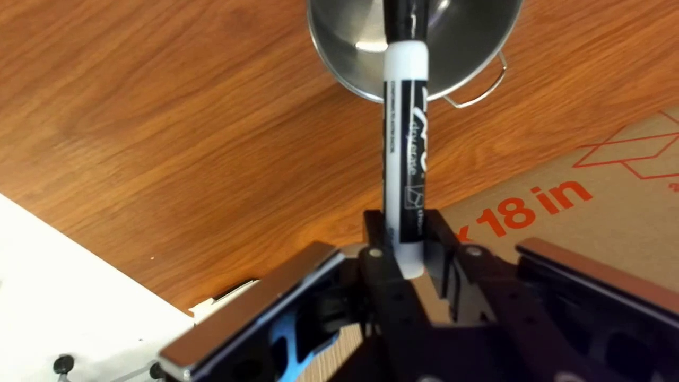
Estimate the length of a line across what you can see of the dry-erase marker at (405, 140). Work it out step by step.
Real span ≈ 1.7 cm
Endpoints: (384, 140), (427, 140)
Span in pixels = 427 - 384 = 43 px
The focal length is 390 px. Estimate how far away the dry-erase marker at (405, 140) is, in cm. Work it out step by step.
Distance = focal length * real span / span in pixels = 390 * 1.7 / 43 = 15.4 cm
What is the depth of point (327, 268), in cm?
11.9
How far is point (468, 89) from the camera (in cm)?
26.7
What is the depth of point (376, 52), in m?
0.233
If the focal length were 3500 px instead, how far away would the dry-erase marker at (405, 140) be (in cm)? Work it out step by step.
Distance = focal length * real span / span in pixels = 3500 * 1.7 / 43 = 138.4 cm
